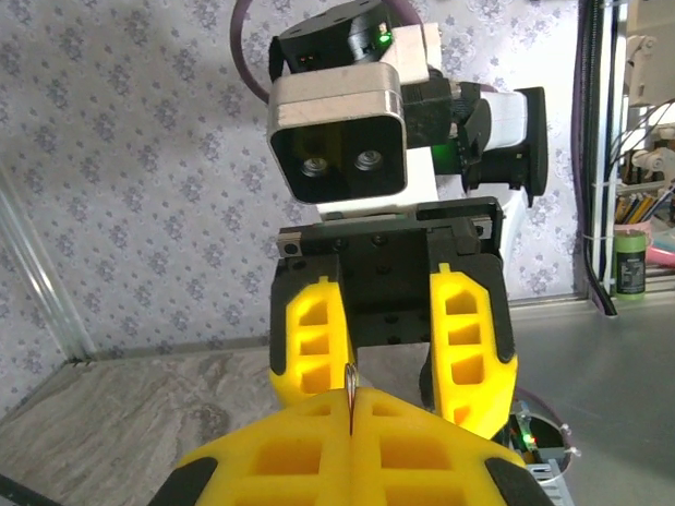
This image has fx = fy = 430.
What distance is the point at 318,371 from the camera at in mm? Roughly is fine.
146 mm.

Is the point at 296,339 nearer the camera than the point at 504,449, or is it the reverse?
The point at 504,449.

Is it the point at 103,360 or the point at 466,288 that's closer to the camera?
The point at 466,288.

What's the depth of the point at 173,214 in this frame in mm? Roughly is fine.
780 mm.

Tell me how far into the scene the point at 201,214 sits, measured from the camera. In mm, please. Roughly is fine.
774 mm.

